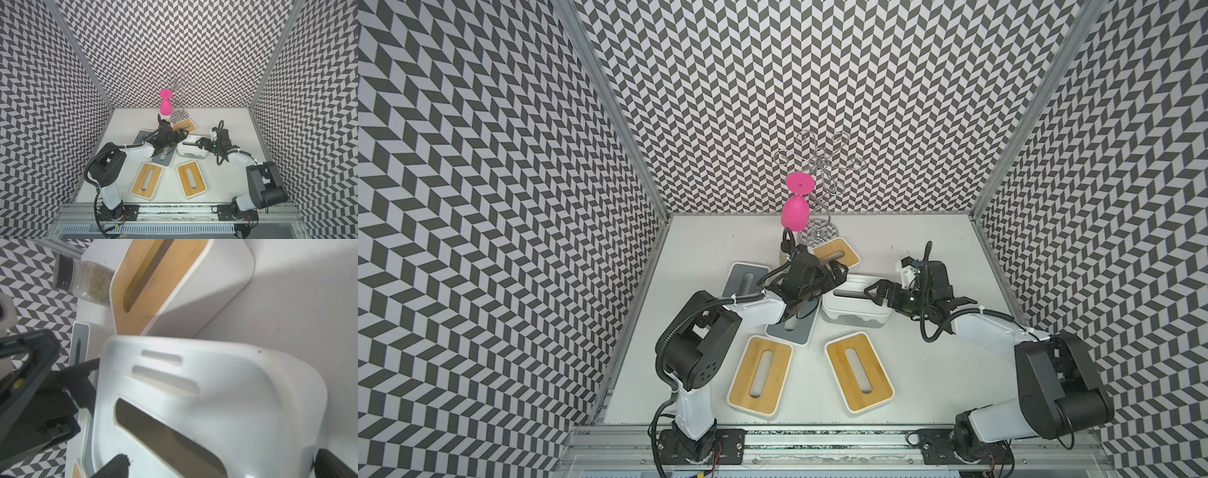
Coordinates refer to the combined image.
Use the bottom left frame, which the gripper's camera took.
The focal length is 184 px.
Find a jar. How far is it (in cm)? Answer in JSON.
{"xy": [83, 279], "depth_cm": 24.5}
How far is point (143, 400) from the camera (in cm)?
13.6
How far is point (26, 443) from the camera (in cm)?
14.5
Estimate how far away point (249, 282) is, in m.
0.182
